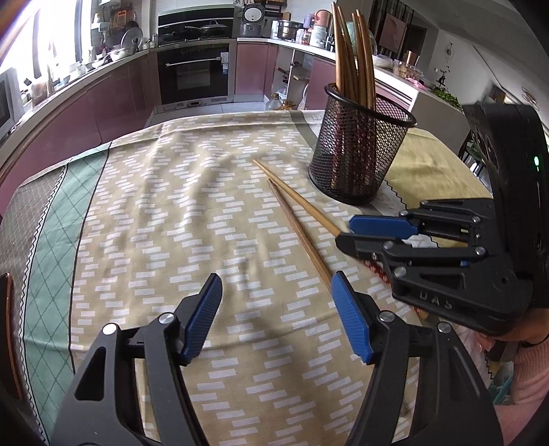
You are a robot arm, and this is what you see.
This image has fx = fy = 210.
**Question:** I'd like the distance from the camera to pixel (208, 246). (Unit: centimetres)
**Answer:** From the lens, pixel (208, 246) is about 16 centimetres away.

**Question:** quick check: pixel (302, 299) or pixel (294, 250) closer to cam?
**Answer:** Looking at pixel (302, 299) and pixel (294, 250), what sits nearer the lens is pixel (302, 299).

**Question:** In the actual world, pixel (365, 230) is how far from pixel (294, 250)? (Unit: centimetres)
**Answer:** The estimated distance from pixel (294, 250) to pixel (365, 230) is 6 centimetres.

